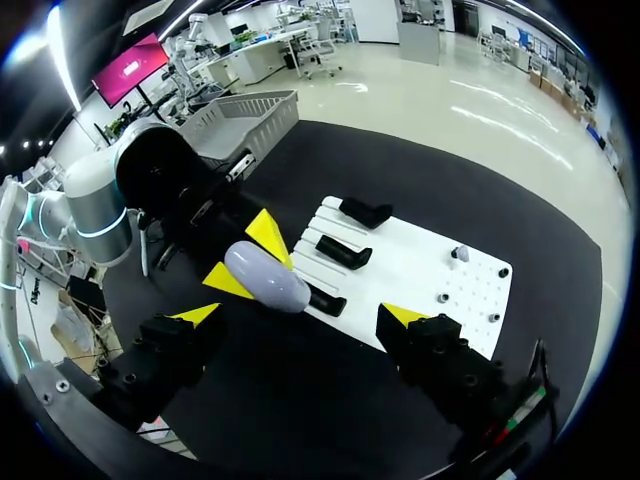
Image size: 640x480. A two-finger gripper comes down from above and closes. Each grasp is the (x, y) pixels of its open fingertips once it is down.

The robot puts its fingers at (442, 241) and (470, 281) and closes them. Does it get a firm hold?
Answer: Yes

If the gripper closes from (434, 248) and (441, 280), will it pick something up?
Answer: No

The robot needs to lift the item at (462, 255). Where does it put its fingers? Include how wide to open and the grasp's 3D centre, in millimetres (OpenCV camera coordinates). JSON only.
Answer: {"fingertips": [[439, 263], [472, 255]], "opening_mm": 50, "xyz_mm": [176, 31, 205]}

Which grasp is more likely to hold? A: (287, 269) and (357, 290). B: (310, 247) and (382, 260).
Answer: B

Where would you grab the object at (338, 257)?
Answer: [[336, 272], [351, 242]]

